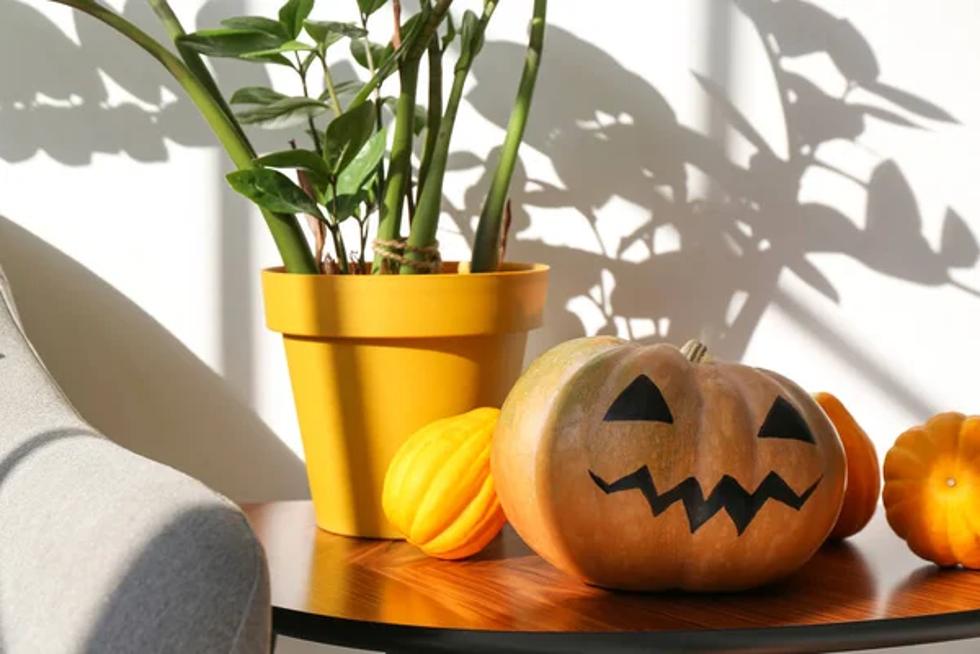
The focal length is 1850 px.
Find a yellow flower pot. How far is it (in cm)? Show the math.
Location: (392, 368)
Edge pixels: (304, 447), (523, 264)
Size in pixels = √((523 - 304)² + (447 - 264)²) = 285 px
Physical size ≈ 21.0 cm
Depth = focal length × physical size / size in pixels = 1850 × 21.0 / 285 = 136.3 cm
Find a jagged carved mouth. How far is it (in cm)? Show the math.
Location: (716, 501)
Edge pixels: (596, 484), (806, 502)
Size in pixels = √((806 - 596)² + (502 - 484)²) = 211 px
Physical size ≈ 13.2 cm
Depth = focal length × physical size / size in pixels = 1850 × 13.2 / 211 = 115.7 cm
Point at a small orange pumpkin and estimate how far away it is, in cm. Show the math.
Location: (665, 468)
Edge pixels: (495, 438), (841, 497)
Size in pixels = √((841 - 495)² + (497 - 438)²) = 351 px
Physical size ≈ 22.3 cm
Depth = focal length × physical size / size in pixels = 1850 × 22.3 / 351 = 117.5 cm
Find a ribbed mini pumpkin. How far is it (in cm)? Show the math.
Location: (446, 486)
Edge pixels: (435, 556), (461, 414)
Size in pixels = √((461 - 435)² + (556 - 414)²) = 144 px
Physical size ≈ 9.9 cm
Depth = focal length × physical size / size in pixels = 1850 × 9.9 / 144 = 127.2 cm
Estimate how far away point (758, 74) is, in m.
1.683
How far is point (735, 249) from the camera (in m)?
1.690
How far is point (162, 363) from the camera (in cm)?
165.7
